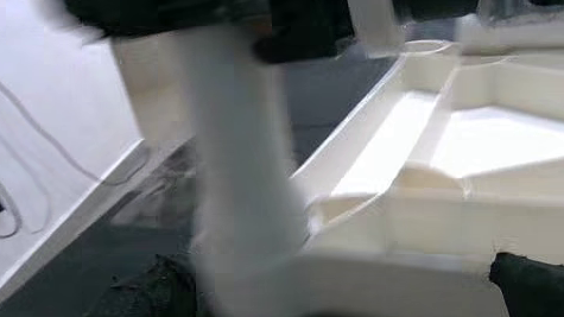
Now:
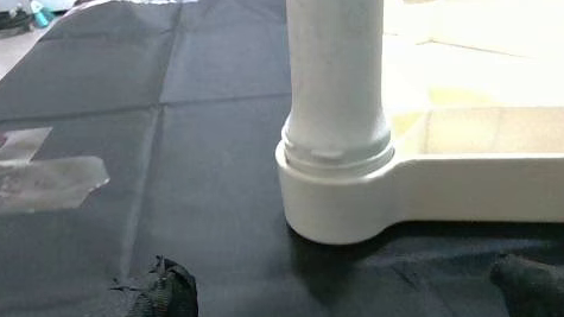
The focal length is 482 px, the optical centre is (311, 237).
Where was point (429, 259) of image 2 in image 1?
hidden
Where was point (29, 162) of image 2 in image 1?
hidden
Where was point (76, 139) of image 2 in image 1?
hidden
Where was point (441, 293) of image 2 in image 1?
out of view
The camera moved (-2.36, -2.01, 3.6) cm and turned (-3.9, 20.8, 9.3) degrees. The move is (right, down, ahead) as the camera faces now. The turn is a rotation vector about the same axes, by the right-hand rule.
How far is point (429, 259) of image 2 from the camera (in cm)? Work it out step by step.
Same point in image 1: hidden, so can't triangulate
Estimated depth ≈ 23.4 cm
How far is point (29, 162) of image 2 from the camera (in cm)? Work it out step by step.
Same point in image 1: hidden, so can't triangulate
Estimated depth ≈ 33.4 cm
